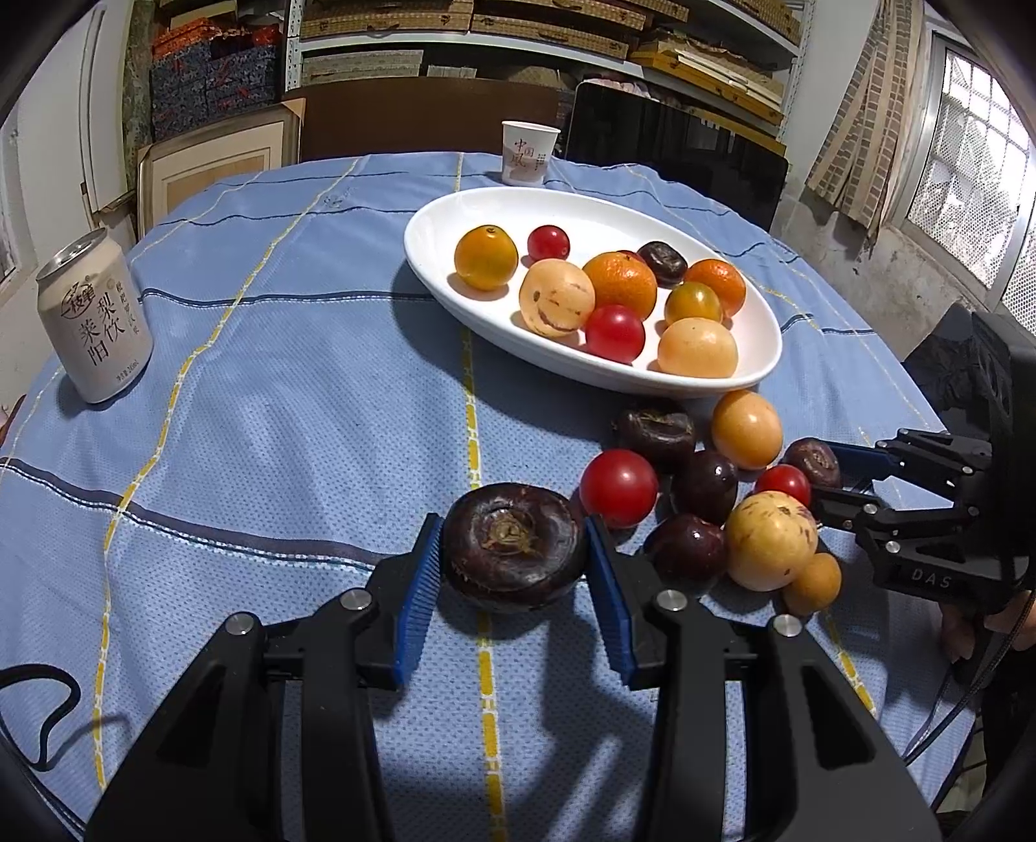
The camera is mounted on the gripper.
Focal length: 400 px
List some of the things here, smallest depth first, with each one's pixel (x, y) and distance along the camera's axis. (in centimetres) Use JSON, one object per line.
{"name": "pale yellow round fruit", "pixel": [772, 537], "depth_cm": 11.3}
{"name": "pale yellow round fruit", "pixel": [818, 585], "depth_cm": 11.5}
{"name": "red cherry tomato", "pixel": [620, 486], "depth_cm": 13.4}
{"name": "pale yellow round fruit", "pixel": [697, 347], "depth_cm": 17.2}
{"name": "red cherry tomato", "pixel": [614, 332], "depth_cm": 17.9}
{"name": "pale yellow round fruit", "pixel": [557, 298], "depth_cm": 17.9}
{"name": "small orange fruit", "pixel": [616, 278], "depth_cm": 19.5}
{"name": "small orange fruit", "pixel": [486, 258], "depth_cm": 20.3}
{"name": "small orange fruit", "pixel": [724, 279], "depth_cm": 22.7}
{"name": "red cherry tomato", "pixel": [546, 241], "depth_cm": 24.3}
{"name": "white oval plate", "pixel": [593, 227], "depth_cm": 31.5}
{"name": "white paper cup", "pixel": [528, 147], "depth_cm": 39.0}
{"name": "brown wooden chair", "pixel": [356, 117], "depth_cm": 88.8}

